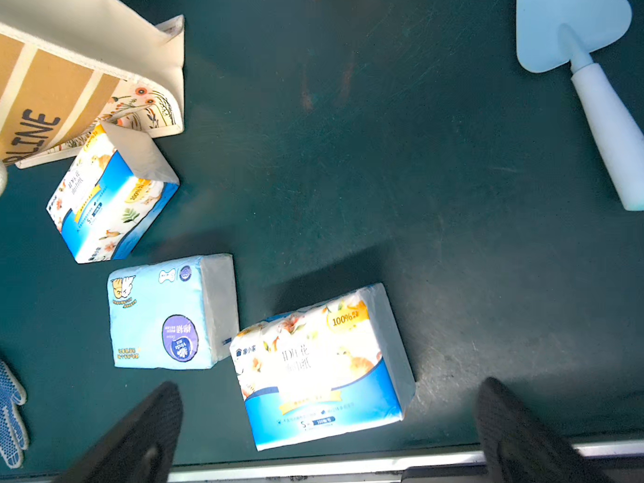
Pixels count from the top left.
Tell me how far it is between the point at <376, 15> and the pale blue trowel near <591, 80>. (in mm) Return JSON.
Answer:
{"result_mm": 186}
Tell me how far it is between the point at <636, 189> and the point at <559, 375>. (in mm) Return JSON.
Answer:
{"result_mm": 138}
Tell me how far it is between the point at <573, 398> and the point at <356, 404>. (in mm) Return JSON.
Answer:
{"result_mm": 168}
